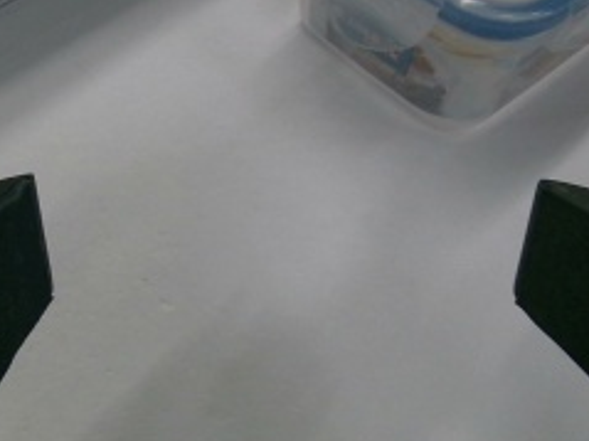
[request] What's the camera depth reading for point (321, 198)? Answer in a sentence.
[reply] The picture puts point (321, 198) at a depth of 16.3 centimeters.
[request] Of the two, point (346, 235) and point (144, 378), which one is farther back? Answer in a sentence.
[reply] Of point (346, 235) and point (144, 378), the one farther from the camera is point (346, 235).
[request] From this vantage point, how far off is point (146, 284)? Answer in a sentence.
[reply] Point (146, 284) has a depth from the camera of 14.5 centimeters.
